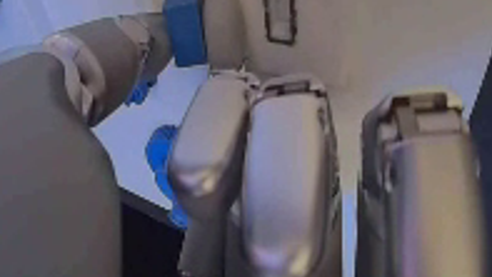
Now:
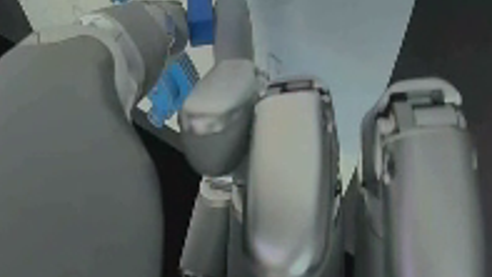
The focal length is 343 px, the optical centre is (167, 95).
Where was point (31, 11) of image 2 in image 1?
hidden
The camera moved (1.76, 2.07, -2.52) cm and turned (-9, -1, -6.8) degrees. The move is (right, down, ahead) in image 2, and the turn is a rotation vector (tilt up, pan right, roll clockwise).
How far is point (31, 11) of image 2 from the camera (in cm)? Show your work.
Same point in image 1: hidden, so can't triangulate
Depth by eye ≈ 35.4 cm
